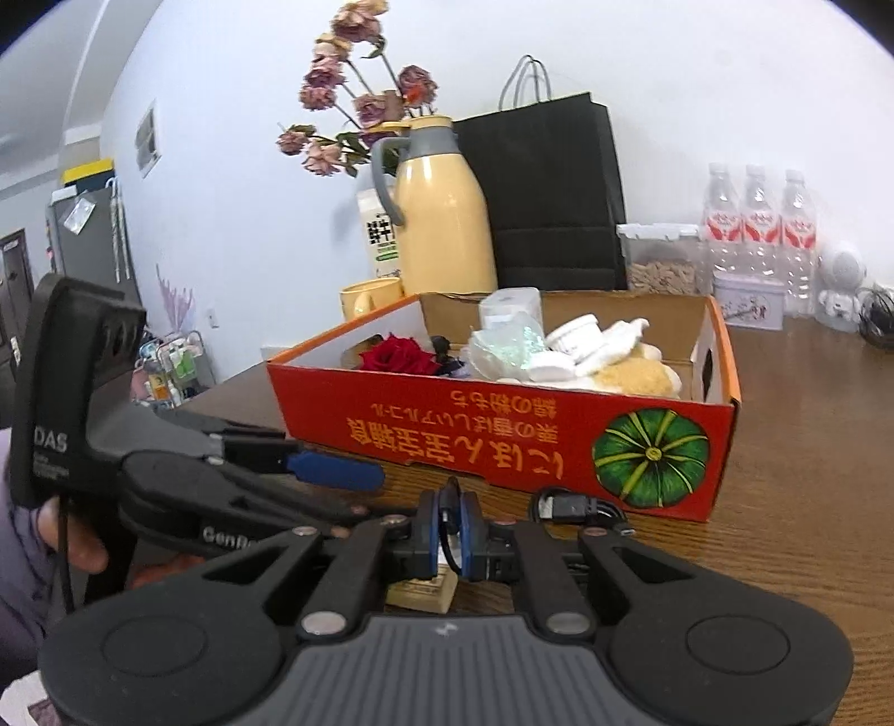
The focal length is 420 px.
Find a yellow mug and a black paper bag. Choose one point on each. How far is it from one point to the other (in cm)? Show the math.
Yellow mug: pixel (361, 298), depth: about 56.3 cm
Black paper bag: pixel (545, 162), depth: about 53.5 cm
Offset in the image plane: about 34.0 cm
Depth offset = 56.3 - 53.5 = 2.8 cm
Straight-line distance = sqrt(offset in the image plane^2 + depth offset^2) = sqrt(34.0^2 + 2.8^2) = 34.1 cm
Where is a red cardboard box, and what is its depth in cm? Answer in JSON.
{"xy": [647, 454], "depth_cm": 18.5}
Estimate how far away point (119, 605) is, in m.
0.047
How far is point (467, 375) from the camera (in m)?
0.342
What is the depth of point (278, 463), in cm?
21.0
